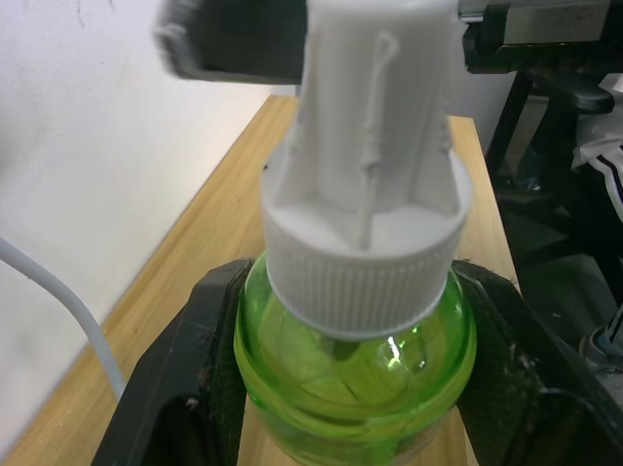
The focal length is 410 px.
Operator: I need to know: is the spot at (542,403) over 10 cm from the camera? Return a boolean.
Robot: False
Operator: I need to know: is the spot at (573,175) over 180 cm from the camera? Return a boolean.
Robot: False
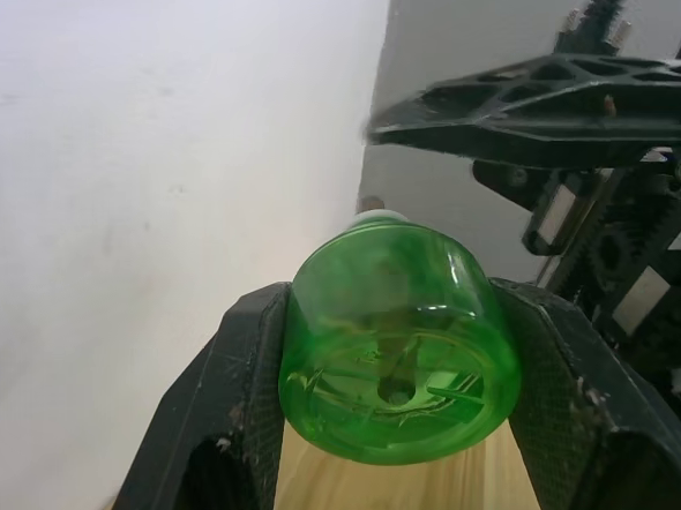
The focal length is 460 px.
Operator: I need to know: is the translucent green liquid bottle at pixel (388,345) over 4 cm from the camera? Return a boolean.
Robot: True
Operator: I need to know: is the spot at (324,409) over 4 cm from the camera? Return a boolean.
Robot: True
